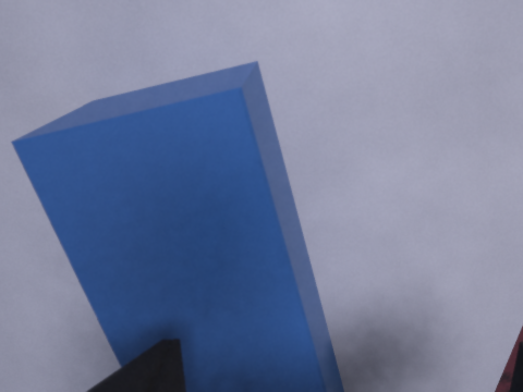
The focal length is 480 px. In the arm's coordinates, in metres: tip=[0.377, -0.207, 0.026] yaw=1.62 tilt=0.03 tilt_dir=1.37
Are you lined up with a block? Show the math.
Block: at (187, 231)
Where the gripper would land: (329, 233)
Offset right in the picture ≈ -0.044 m
Offset up in the picture ≈ 0.029 m
Picture right, in the arm's axes = (cos(yaw), sin(yaw)) = (cos(1.62), sin(1.62)) = (-0.049, 0.999)
Picture up, in the arm's axes = (-sin(yaw), cos(yaw)) = (-0.999, -0.049)
Move = offset right · picture right + offset up · picture up = -0.044 · (-0.049, 0.999) + 0.029 · (-0.999, -0.049) = (-0.027, -0.045) m
Goal = tip + move = (0.377, -0.207) + (-0.027, -0.045) = (0.350, -0.252) m
Length of the move = √((-0.027)² + (-0.045)²) = 0.052 m
Lined up (within 0.02 m)? 0.052 ≥ 0.02, so no
